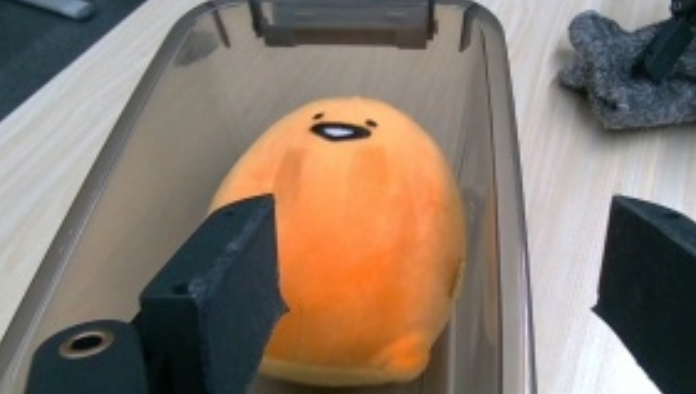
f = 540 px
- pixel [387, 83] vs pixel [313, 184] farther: pixel [387, 83]
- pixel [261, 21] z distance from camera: 12 in
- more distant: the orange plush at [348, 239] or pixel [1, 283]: pixel [1, 283]
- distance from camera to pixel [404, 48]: 12 in
